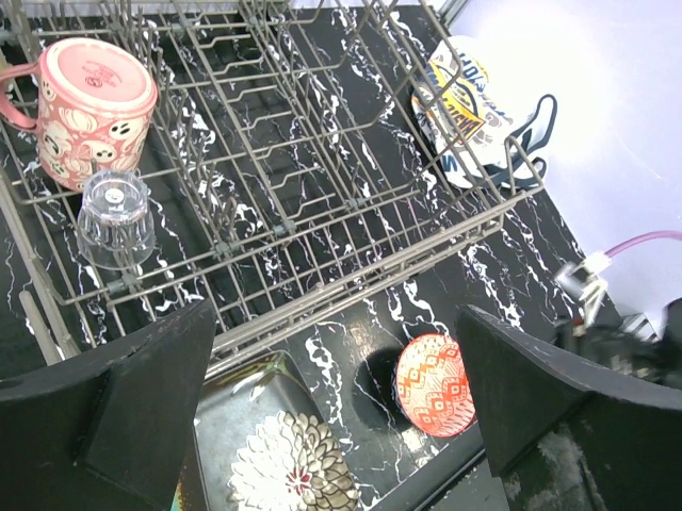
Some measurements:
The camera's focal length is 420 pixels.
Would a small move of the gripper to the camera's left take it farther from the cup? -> No
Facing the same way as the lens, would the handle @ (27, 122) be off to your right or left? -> Left
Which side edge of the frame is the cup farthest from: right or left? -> Right
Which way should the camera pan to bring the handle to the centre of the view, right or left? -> Left
